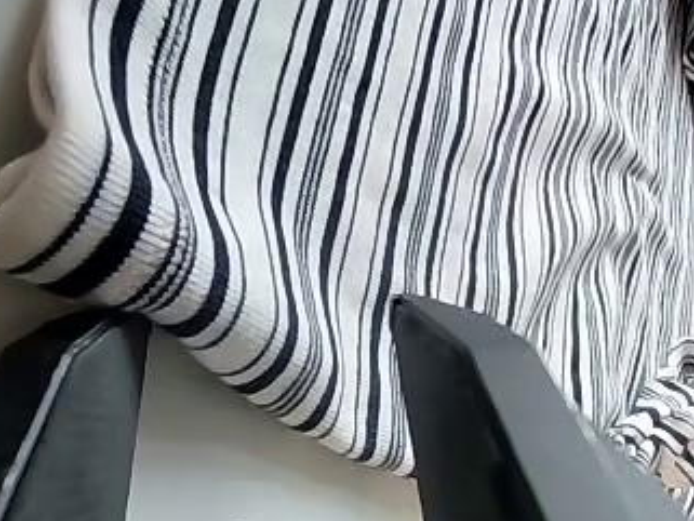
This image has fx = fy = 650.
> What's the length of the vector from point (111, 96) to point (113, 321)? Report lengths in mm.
27 mm.
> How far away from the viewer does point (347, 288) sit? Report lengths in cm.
12.3 cm.
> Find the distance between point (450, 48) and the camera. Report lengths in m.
0.154 m.
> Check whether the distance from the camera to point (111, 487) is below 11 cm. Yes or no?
Yes.
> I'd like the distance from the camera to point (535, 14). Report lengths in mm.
194 mm.
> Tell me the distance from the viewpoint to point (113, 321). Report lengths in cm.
7.7 cm.
